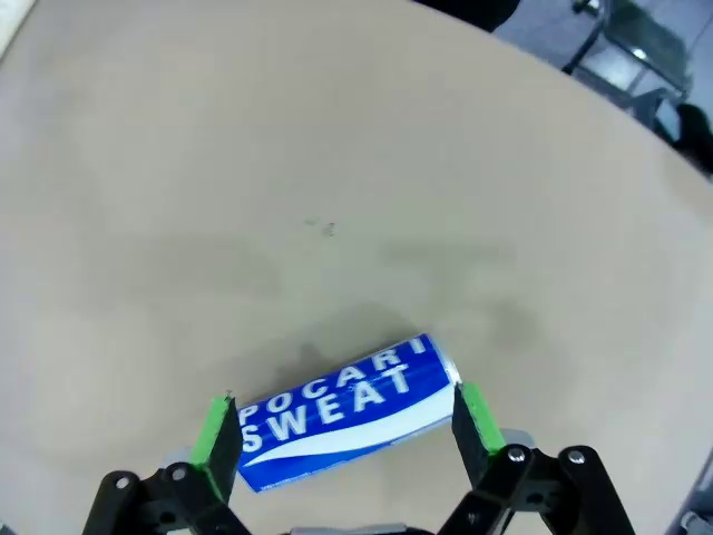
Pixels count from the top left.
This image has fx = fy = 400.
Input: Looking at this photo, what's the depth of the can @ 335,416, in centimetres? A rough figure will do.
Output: approx. 20 cm
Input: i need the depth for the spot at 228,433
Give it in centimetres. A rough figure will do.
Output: approx. 13 cm
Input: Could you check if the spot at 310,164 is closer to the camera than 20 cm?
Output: no
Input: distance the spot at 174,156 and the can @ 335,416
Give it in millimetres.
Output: approx. 200 mm
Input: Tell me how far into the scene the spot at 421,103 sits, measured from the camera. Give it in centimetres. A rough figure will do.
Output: approx. 25 cm
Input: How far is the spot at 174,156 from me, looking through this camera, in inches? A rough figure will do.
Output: approx. 10 in
